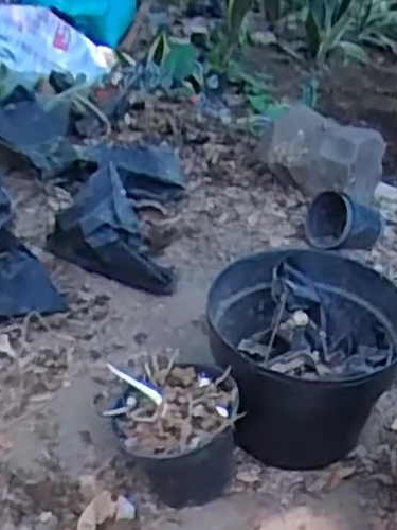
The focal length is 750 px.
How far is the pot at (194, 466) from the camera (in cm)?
74.0
